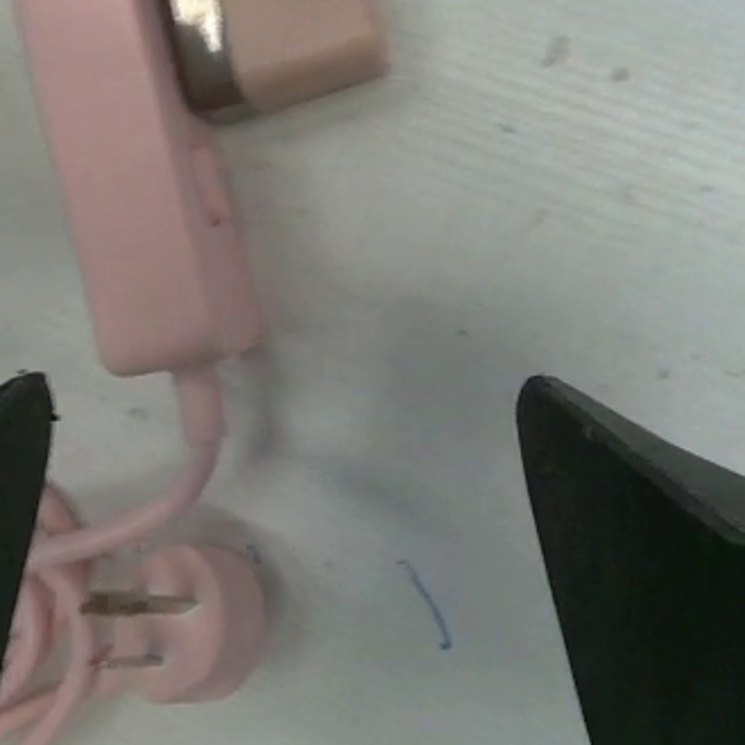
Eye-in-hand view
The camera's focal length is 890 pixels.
Does the tan-pink plug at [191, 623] have a width above 1 in?

yes

Which direction must the tan-pink plug be moved, horizontally, to be centred in the photograph?

right

